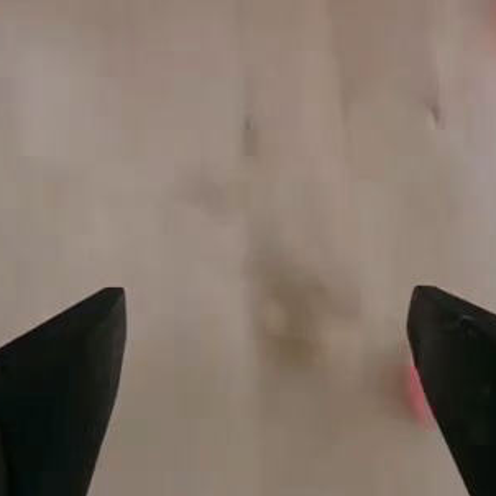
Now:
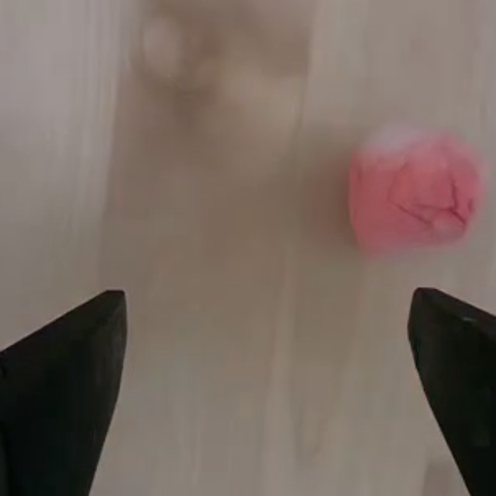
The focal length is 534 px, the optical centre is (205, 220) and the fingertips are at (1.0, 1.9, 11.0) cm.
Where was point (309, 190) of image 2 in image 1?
[377, 392]
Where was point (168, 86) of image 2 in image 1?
[282, 337]
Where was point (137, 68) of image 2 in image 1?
[263, 329]
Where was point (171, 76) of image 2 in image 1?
[283, 331]
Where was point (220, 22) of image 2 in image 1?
[306, 298]
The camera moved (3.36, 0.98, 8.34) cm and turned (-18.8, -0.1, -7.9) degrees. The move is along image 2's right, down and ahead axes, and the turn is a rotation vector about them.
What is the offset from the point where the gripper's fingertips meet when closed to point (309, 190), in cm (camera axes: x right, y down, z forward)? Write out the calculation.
In image 1: (377, 392)
Lens distortion: small
With the camera's turn undone = (377, 392) rotated by (18.8, 0.1, 7.9) degrees = (356, 232)
Parallax in x = 356 - 309 = 47 px
Pixels from centre = 356 - 205 = 151 px
Depth = (focal length * move right - pixels from centre * move ahead) / parallax = (534 * 3.36 - 151 * 8.34) / 47 = (1794.24 - 1259.34) / 47 = 534.9 / 47 = 11.4 cm
Right of the camera = (x - centre x) * depth / focal length = (309 - 205) * 11.4 / 534 = 2.2 cm
Down from the camera = (y - centre y) * depth / focal length = (190 - 220) * 11.4 / 534 = -0.6 cm
Offset = (right, down, depth) - fingertips = (2.2, -0.6, 11.4) - (1.0, 1.9, 11.0) = (1.2, -2.5, 0.4) cm
Between the fingers? no
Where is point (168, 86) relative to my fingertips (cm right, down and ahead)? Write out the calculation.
In image 1: (282, 337)
Lens distortion: small
With the camera's turn undone = (282, 337) rotated by (18.8, 0.1, 7.9) degrees = (277, 170)
Parallax in x = 277 - 168 = 109 px
Pixels from centre = 277 - 205 = 72 px
Depth = (focal length * move right - pixels from centre * move ahead) / parallax = (534 * 3.36 - 72 * 8.34) / 109 = (1794.24 - 600.48) / 109 = 1193.76 / 109 = 11.0 cm
Right of the camera = (x - centre x) * depth / focal length = (168 - 205) * 11.0 / 534 = -0.8 cm
Down from the camera = (y - centre y) * depth / focal length = (86 - 220) * 11.0 / 534 = -2.8 cm
Offset = (right, down, depth) - fingertips = (-0.8, -2.8, 11.0) - (1.0, 1.9, 11.0) = (-1.8, -4.7, 0.0) cm
Between the fingers? no
